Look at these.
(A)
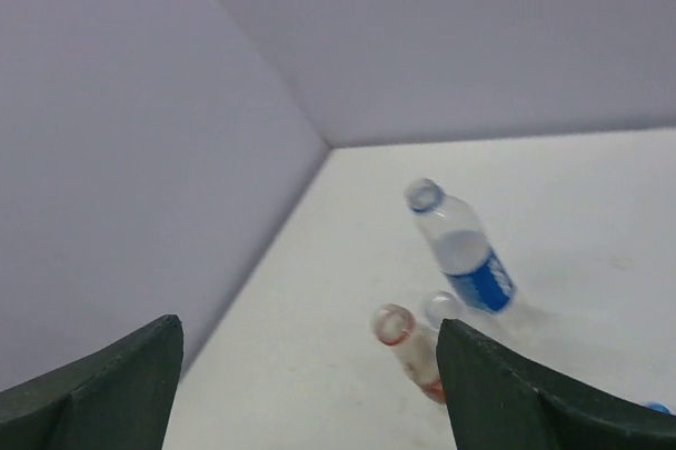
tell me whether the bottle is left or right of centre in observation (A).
Right.

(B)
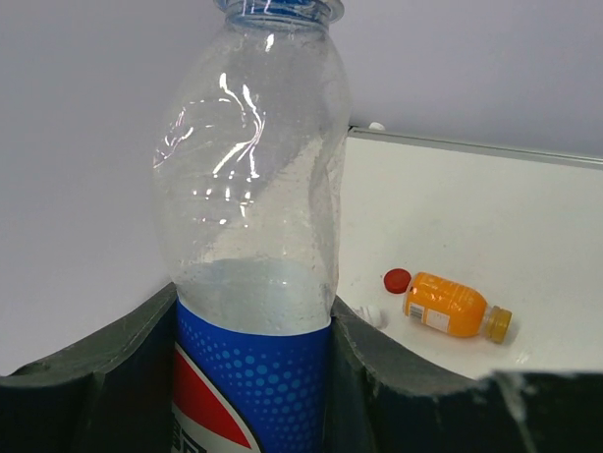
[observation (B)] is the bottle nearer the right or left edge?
Right.

